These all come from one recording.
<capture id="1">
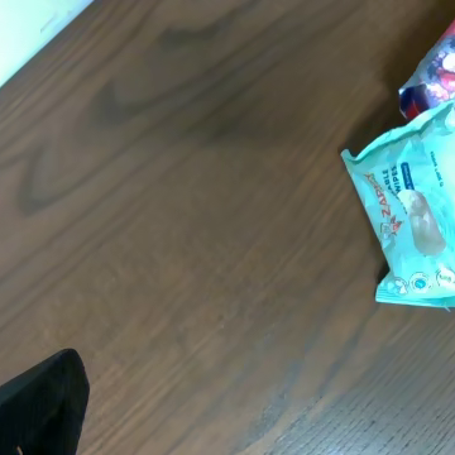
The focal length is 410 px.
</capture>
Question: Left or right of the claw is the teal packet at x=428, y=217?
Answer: right

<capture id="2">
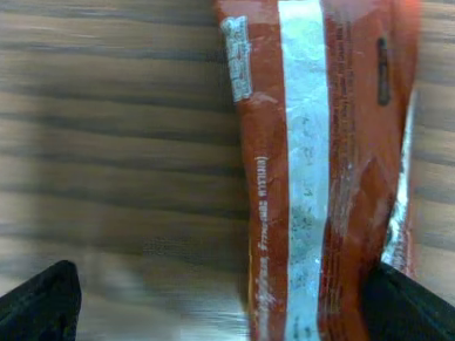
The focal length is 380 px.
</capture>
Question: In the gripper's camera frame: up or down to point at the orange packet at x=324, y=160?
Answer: up

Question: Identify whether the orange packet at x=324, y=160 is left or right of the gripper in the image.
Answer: right

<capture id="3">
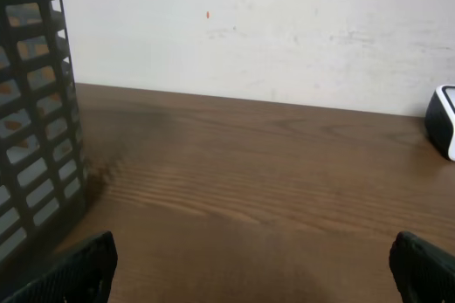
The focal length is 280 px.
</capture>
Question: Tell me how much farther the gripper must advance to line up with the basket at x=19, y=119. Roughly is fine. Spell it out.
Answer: twelve centimetres

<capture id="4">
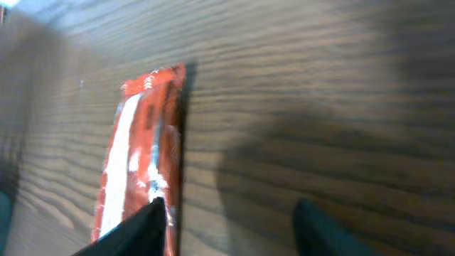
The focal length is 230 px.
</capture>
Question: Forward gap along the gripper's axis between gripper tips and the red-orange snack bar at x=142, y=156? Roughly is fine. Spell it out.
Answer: four centimetres

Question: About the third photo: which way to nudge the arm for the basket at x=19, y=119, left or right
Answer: left

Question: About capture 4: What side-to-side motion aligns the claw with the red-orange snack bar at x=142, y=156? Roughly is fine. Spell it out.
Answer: left five centimetres

